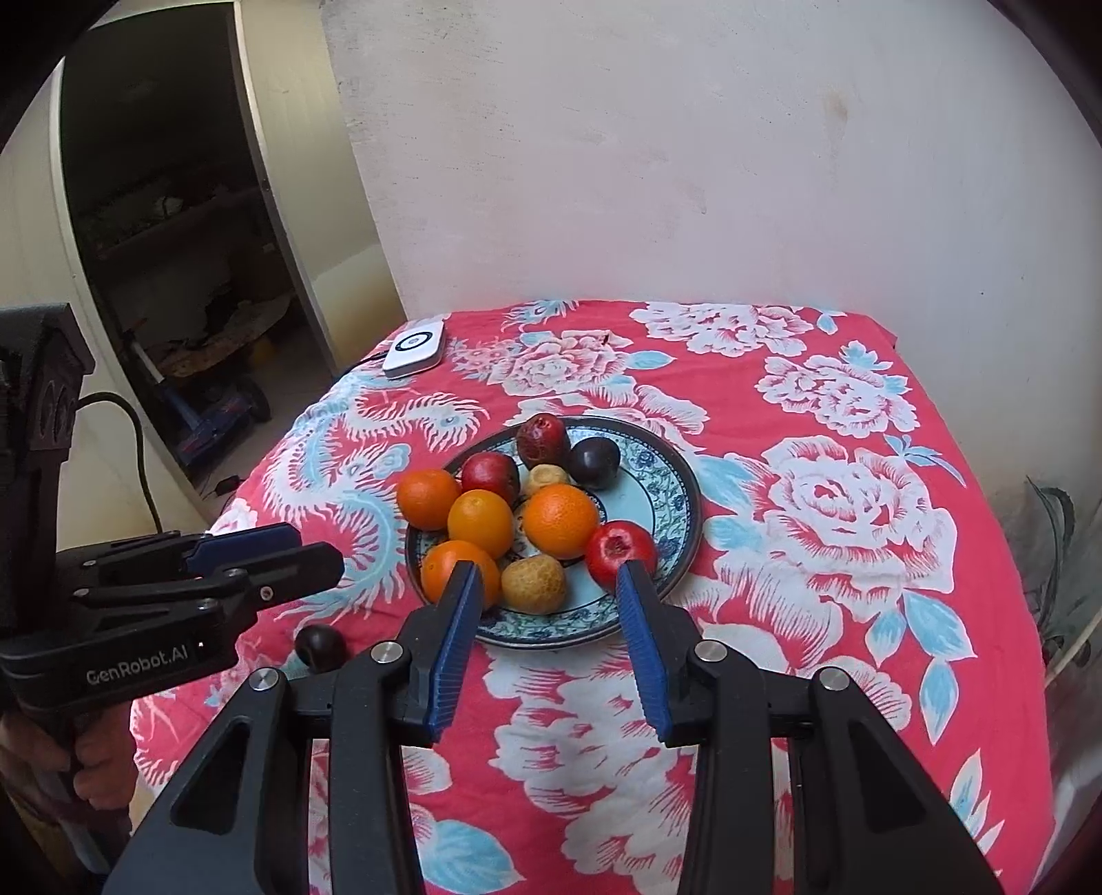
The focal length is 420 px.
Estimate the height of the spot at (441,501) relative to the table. 3.0 centimeters
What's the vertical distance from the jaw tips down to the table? 5.2 centimeters
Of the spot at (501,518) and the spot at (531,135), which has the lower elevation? The spot at (501,518)
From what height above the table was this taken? 16.4 centimeters
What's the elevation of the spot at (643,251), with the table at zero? 5.8 centimeters
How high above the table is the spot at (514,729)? 0.0 centimeters
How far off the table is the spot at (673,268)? 3.9 centimeters
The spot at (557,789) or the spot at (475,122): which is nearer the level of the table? The spot at (557,789)
